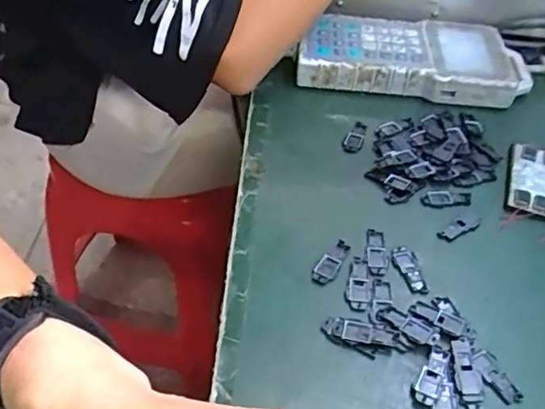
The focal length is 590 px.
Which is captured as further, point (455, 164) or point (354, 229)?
point (455, 164)

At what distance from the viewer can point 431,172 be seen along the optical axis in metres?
0.460

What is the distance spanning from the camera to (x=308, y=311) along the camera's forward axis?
373mm

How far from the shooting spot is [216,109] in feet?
2.349

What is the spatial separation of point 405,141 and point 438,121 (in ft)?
0.154

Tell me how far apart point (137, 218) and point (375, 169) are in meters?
0.503

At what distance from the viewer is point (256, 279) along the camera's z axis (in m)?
0.387

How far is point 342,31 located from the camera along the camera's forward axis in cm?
55.1

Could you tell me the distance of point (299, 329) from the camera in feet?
1.198

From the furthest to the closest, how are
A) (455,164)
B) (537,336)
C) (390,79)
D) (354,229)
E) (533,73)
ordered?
(533,73)
(390,79)
(455,164)
(354,229)
(537,336)

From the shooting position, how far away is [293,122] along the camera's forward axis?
0.505 metres

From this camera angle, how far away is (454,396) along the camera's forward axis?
1.097 feet

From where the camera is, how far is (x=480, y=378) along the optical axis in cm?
34.3

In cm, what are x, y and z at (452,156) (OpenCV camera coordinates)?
(14.7, -3.9, 47.1)

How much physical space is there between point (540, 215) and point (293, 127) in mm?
211

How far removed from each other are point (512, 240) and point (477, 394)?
13.3cm

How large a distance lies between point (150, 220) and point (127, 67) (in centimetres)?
34.1

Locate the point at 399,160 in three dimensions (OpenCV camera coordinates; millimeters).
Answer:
(103, -35, 468)

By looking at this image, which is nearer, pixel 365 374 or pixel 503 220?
pixel 365 374

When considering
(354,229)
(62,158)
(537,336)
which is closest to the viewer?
(537,336)

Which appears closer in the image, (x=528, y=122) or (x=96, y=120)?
(x=528, y=122)

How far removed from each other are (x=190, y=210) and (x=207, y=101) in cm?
18.8

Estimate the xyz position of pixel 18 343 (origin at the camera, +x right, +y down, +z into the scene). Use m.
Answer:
(-0.100, 0.055, 0.239)
